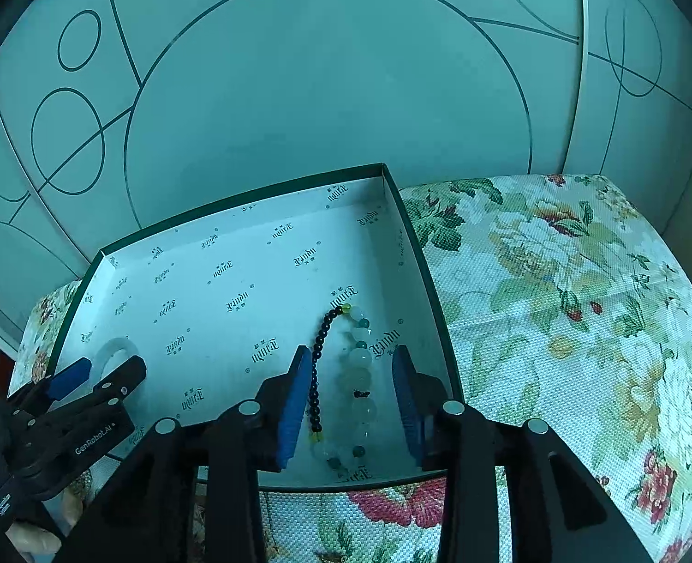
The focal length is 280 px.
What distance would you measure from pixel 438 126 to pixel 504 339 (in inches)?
8.49

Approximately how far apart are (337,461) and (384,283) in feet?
0.36

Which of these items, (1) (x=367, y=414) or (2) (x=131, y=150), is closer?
(1) (x=367, y=414)

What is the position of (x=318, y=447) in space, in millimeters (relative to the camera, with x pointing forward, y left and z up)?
(124, 14, -83)

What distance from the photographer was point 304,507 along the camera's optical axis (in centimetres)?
10.6

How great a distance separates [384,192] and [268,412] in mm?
198

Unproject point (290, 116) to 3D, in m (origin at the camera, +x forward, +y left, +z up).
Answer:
(0.229, 0.052, 0.153)

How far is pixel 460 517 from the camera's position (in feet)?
0.13

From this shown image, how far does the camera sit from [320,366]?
153mm

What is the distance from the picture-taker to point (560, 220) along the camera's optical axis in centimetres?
19.4

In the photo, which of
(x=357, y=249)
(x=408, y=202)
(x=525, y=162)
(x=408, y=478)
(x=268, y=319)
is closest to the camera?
(x=408, y=478)

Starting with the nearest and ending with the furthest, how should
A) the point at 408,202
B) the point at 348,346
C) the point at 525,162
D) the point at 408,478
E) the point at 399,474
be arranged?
the point at 408,478
the point at 399,474
the point at 348,346
the point at 408,202
the point at 525,162

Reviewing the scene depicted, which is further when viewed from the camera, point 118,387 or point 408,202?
point 408,202

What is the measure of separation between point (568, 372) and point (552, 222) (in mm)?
137

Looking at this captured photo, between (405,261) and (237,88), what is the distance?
21.2 centimetres

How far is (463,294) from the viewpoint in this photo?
16.8 centimetres

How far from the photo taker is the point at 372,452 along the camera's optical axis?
4.67 inches

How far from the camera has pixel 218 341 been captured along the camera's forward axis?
0.18 m

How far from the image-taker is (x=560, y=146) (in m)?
0.26

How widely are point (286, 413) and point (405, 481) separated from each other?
5.2cm

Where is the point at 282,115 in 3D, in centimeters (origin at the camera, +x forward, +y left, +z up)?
(22.7, 6.0, 15.4)

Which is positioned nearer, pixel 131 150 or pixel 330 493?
pixel 330 493

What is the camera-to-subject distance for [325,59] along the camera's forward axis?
0.623ft
